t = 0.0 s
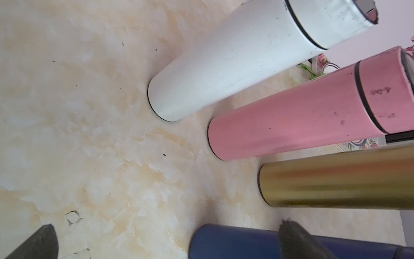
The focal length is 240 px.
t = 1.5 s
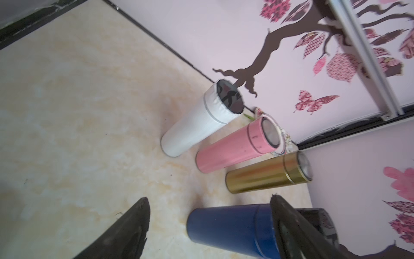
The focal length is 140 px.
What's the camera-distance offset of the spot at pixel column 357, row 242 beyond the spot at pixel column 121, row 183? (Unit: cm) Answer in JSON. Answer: {"estimate_cm": 32.0}
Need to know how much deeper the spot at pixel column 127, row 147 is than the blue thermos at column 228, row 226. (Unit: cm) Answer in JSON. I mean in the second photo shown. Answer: {"estimate_cm": 8.2}
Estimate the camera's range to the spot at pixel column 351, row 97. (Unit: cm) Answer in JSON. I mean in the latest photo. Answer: {"estimate_cm": 64.6}
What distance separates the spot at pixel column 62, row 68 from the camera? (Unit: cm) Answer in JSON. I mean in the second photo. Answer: {"estimate_cm": 29.7}
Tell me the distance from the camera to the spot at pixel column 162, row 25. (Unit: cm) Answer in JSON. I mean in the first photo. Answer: {"estimate_cm": 33.7}
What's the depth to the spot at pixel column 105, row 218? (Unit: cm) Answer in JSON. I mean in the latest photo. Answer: {"estimate_cm": 24.9}
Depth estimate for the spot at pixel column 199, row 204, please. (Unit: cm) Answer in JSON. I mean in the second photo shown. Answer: {"estimate_cm": 35.9}
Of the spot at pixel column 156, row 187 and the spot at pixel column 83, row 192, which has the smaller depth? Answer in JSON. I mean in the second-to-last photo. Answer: {"estimate": "spot at pixel column 83, row 192"}
